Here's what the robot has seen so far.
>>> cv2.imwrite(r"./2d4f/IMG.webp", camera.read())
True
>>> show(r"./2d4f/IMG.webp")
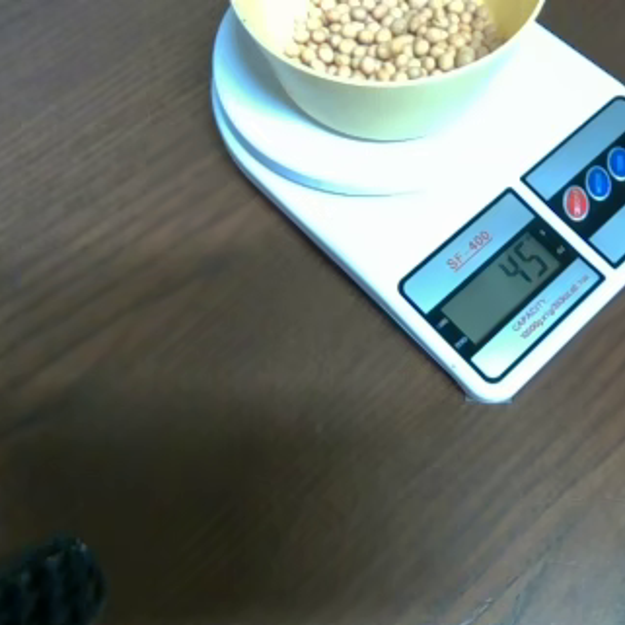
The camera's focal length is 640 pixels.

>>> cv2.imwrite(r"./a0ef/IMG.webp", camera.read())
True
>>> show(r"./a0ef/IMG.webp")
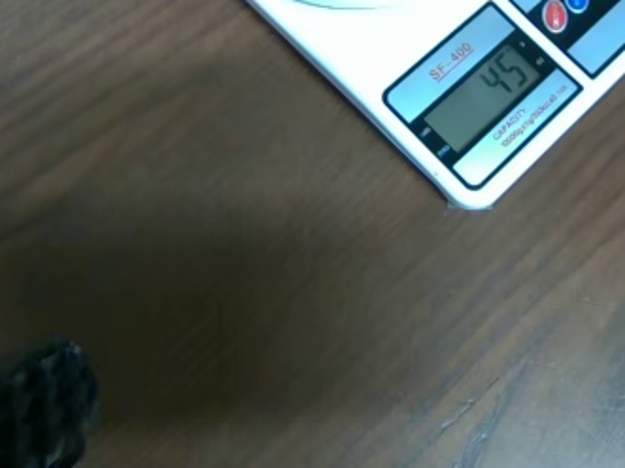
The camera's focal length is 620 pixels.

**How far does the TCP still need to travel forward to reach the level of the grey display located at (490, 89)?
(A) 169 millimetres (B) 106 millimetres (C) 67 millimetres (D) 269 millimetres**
(A)

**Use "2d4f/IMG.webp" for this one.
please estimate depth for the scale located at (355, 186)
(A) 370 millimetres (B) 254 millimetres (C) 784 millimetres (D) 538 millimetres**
(B)

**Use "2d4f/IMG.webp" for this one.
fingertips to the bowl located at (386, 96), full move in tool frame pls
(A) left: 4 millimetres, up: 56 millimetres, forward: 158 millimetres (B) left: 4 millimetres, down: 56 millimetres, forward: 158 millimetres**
(A)

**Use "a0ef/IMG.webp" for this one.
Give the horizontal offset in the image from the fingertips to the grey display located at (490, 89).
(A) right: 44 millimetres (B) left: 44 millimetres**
(A)

